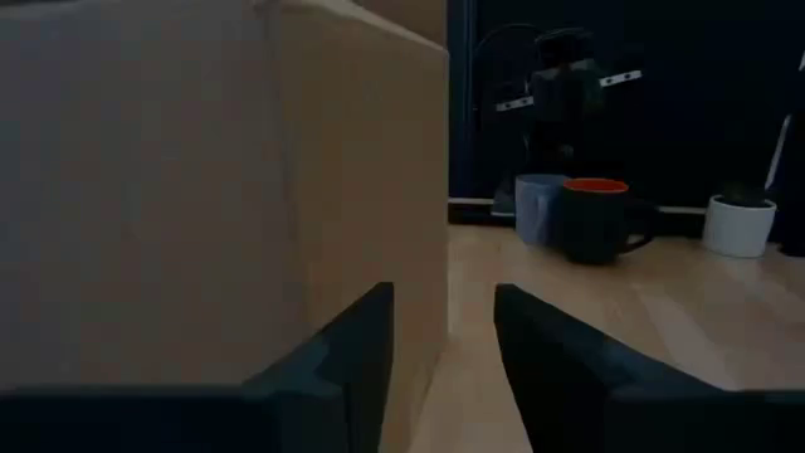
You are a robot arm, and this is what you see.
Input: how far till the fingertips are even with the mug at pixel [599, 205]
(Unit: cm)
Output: ~37.7 centimetres
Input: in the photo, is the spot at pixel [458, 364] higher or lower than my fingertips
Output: lower
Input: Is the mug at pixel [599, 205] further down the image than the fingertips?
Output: no
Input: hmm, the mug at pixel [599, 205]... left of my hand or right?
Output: right
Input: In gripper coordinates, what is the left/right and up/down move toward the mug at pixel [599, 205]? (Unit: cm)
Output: 22.3 centimetres right and 8.4 centimetres down
